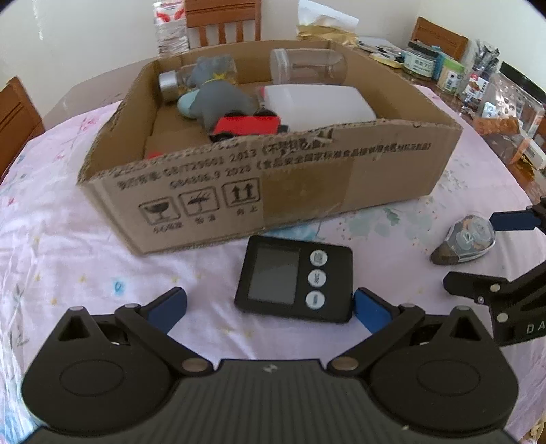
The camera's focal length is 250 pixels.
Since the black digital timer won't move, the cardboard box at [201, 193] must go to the right in the image to meet it.
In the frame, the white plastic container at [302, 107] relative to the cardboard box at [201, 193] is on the right.
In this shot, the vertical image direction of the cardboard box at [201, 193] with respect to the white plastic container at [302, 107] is down.
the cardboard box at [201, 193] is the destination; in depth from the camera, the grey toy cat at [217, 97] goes closer
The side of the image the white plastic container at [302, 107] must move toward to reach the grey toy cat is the left.
